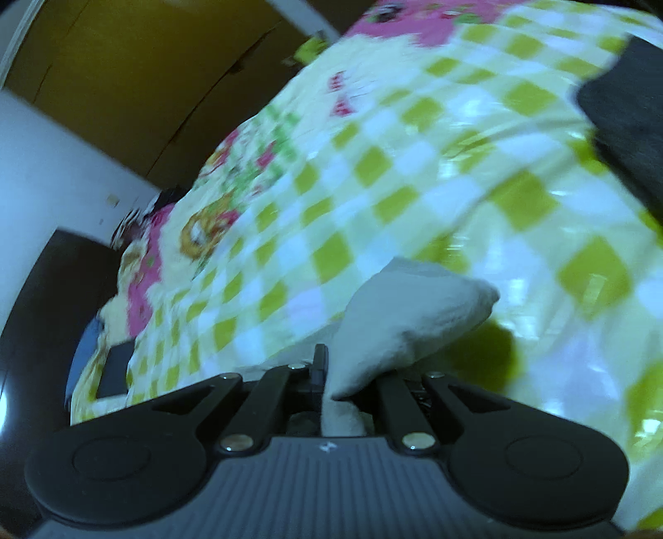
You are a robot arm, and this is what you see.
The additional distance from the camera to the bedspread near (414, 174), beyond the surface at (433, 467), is 13 inches.
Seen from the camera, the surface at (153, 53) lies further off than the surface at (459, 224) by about 47 inches.
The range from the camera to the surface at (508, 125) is 11 inches.
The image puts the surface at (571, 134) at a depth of 9 inches.
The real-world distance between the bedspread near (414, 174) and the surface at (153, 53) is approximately 89 inches.
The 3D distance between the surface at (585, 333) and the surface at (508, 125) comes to 10 inches.
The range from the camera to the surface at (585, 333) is 6 inches.
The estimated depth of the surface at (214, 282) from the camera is 26 inches.
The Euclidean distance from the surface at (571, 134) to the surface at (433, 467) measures 14 inches.
